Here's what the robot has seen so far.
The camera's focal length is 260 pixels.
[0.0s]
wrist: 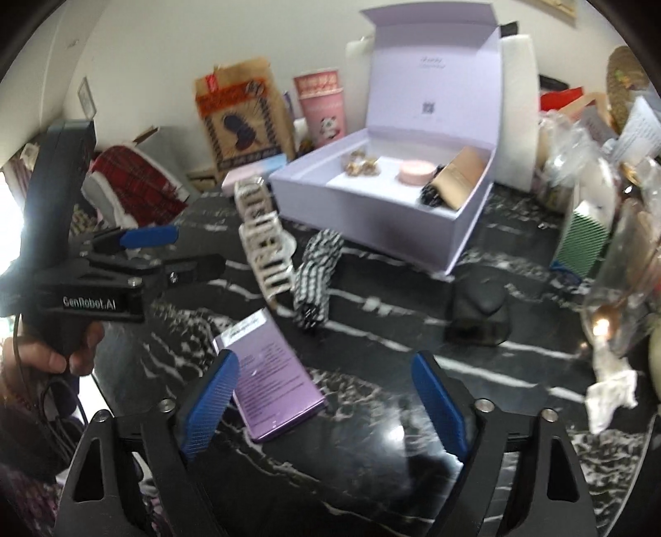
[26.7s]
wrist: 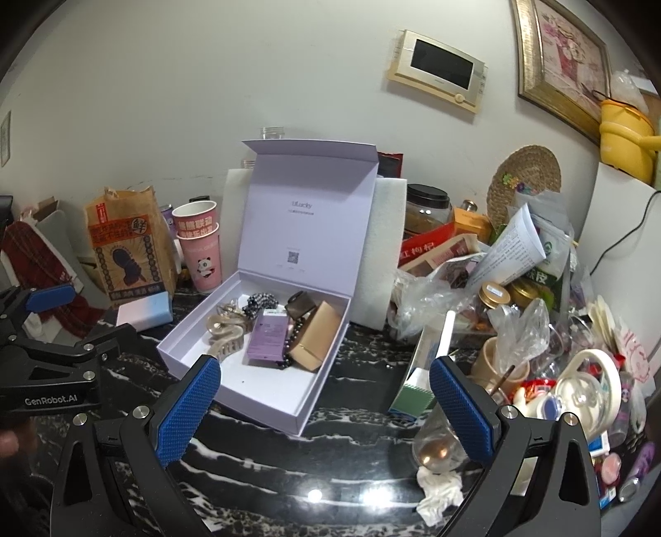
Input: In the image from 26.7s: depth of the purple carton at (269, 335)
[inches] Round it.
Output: The purple carton at (269, 335) sits about 14 inches away.
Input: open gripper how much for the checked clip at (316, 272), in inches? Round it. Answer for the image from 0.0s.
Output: It measures about 1 inch.
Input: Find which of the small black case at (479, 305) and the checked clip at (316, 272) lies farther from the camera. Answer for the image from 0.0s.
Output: The checked clip is more distant.
